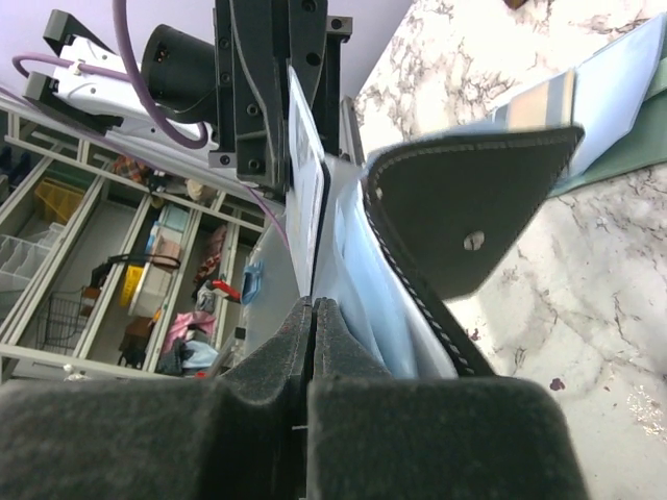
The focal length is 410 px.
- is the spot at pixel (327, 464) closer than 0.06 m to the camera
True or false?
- true
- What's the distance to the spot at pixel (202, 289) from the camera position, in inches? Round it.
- Its depth is about 105 in.
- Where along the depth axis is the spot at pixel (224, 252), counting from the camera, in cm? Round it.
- Estimated at 292 cm.
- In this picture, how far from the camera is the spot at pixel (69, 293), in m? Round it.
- About 2.22 m.
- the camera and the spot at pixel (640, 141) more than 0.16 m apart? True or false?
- true
